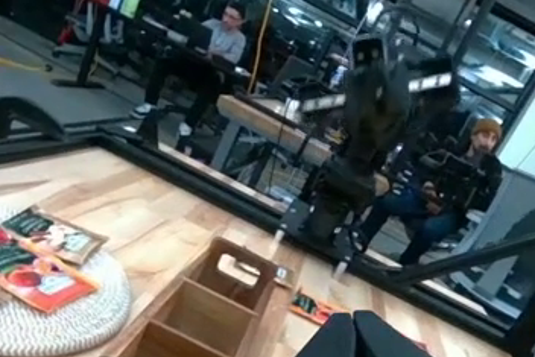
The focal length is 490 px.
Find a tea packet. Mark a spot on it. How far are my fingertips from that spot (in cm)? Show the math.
Where the fingertips would meet: at (356, 337), depth ≈ 11.0 cm
Tea packet: at (66, 240), depth ≈ 43.8 cm
Forward = object depth − fingertip depth = 43.8 − 11.0 = 32.8 cm
Right of the fingertips ≈ -22.9 cm
Down from the fingertips ≈ -2.9 cm
Straight-line distance = √(forward² + right² + down²) = √(32.8² + (-22.9)² + (-2.9)²) = 40.1 cm
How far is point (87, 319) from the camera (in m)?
0.367
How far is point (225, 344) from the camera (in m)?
0.403
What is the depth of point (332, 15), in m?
3.402
